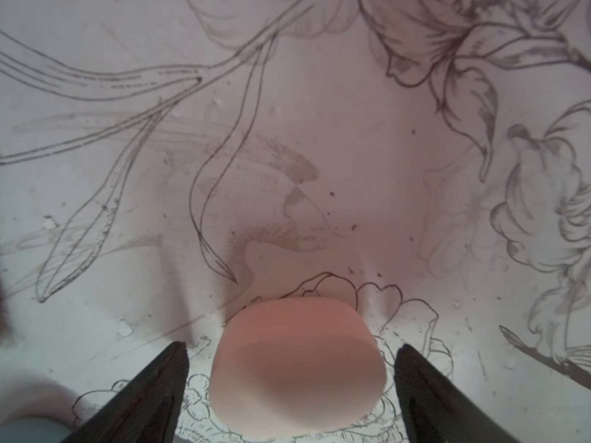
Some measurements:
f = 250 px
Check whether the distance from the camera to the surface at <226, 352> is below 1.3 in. No.
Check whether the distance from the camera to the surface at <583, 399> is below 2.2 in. No.
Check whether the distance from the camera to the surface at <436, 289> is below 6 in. Yes.
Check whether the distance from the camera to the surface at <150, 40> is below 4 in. Yes.
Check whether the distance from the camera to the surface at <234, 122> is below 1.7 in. No.
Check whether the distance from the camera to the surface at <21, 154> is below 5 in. Yes.
